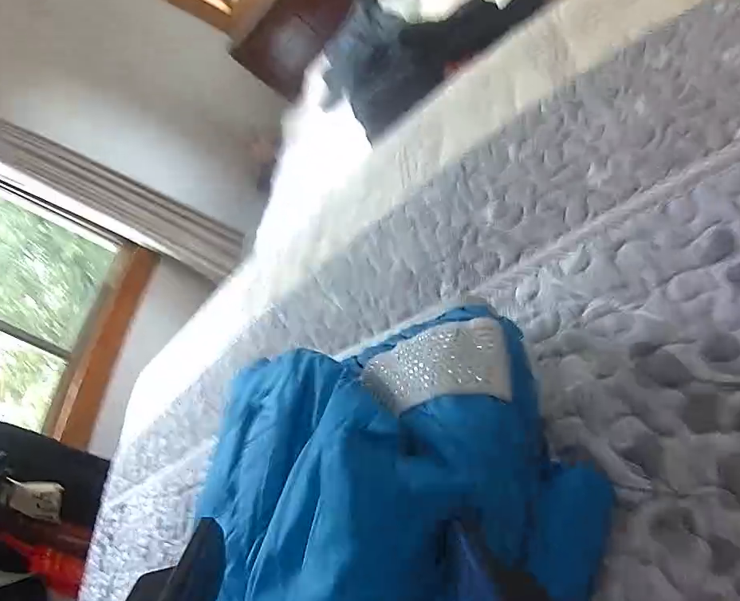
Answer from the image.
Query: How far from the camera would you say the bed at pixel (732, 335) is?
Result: Depth: 6.6 inches.
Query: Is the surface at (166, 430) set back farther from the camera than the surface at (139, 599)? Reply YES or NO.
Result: YES
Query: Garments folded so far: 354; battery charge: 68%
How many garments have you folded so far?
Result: I have folded 354 garments so far.
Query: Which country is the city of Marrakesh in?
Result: Morocco
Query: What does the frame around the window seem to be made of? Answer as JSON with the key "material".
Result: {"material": "wood"}
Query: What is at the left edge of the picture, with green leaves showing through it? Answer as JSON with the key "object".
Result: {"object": "window"}
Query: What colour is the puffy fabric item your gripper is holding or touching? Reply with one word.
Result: Blue
